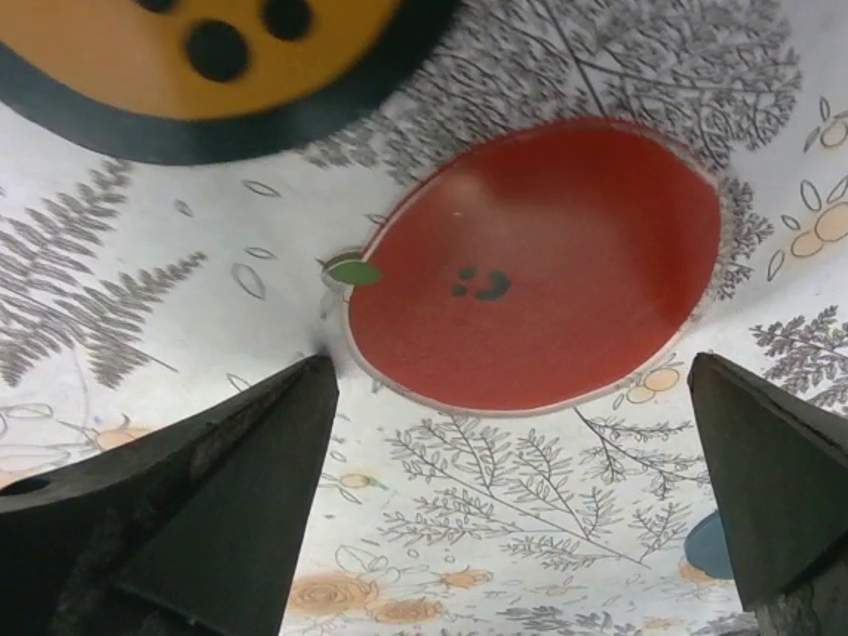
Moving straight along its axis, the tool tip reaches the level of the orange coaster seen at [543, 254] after 1.0 cm.
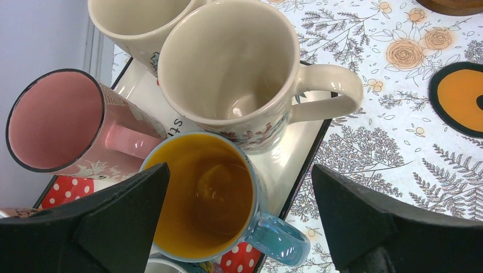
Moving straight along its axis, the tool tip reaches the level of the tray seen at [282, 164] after 6.9 cm.
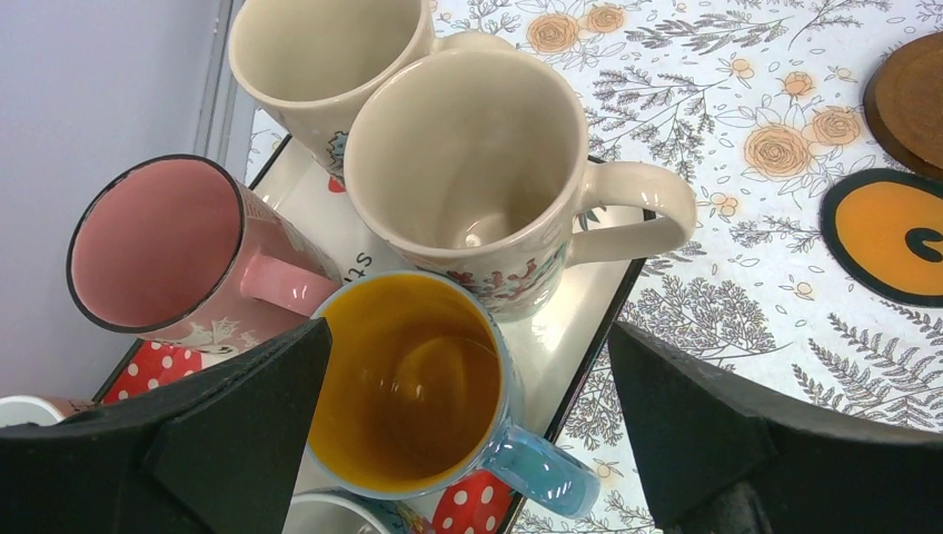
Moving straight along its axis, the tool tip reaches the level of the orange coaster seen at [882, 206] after 13.1 cm.
